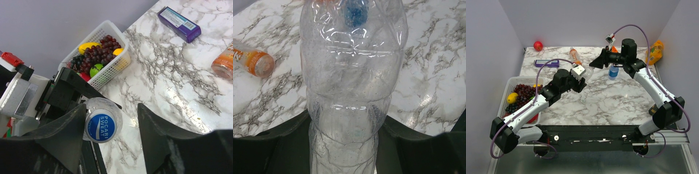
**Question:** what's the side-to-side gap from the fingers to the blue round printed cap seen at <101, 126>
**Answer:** left by 1 cm

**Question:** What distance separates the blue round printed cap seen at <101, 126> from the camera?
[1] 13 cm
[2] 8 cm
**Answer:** 1

